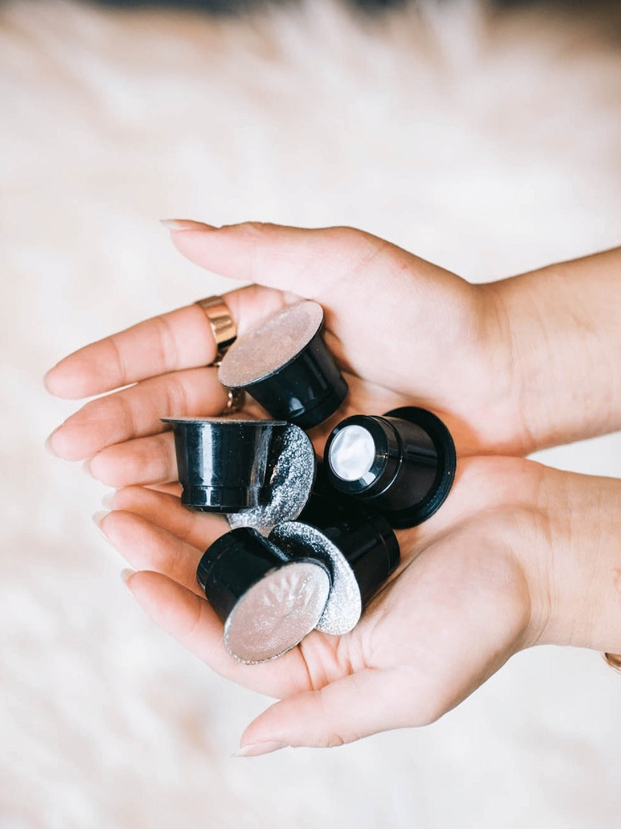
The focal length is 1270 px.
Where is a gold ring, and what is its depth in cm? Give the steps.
Position in the image: (218, 325)
Edges: (213, 296), (221, 361)
Size in pixels = sqrt((221 - 213)^2 + (361 - 296)^2) = 65 px
Physical size: about 2.0 cm
Depth = focal length * physical size / size in pixels = 1270 * 2.0 / 65 = 39.1 cm
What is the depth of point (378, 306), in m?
0.373
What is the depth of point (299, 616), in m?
0.337
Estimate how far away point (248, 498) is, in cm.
35.5
